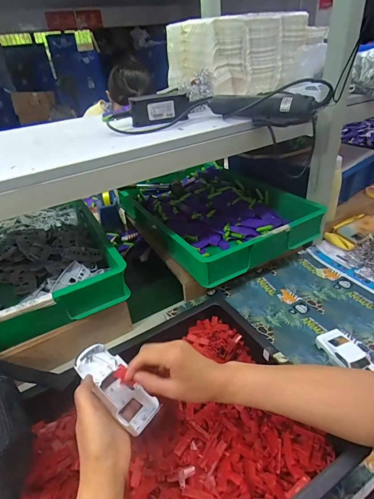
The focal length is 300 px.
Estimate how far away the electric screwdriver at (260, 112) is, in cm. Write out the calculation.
Edge pixels: (210, 110), (318, 104)
Real span parallel to the image plane ≈ 20.5 cm
Apparent span = √((318 - 210)² + (110 - 104)²) = 108 px
Distance = focal length × real span / apparent span = 300 × 20.5 / 108 = 56.9 cm
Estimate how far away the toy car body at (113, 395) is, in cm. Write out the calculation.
Edge pixels: (83, 350), (148, 424)
Real span parallel to the image plane ≈ 13.9 cm
Apparent span = √((148 - 83)² + (424 - 350)²) = 98 px
Distance = focal length × real span / apparent span = 300 × 13.9 / 98 = 42.6 cm
